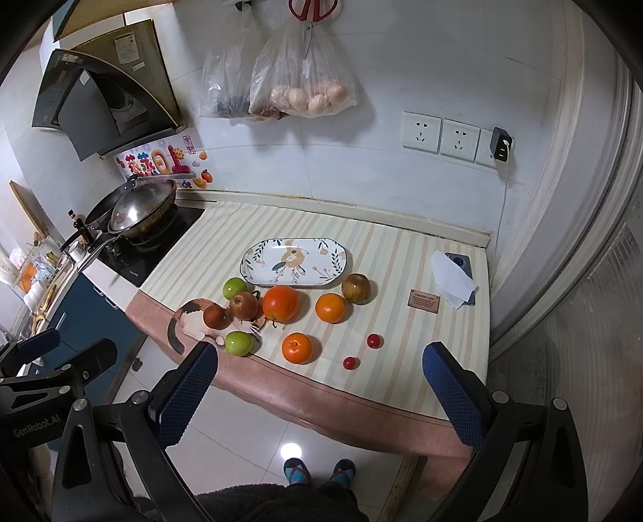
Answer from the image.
Input: In this picture, how far from the camera is the white tissue at column 454, row 283?
A: 51 centimetres
B: 33 centimetres
C: 21 centimetres
D: 81 centimetres
Output: A
Input: How much is the width of the brown fruit at column 356, row 287?
A: 3 centimetres
B: 6 centimetres
Output: B
Input: How far into the scene is the brown card at column 418, row 300, counting from the camera?
A: 53 centimetres
B: 98 centimetres
Output: A
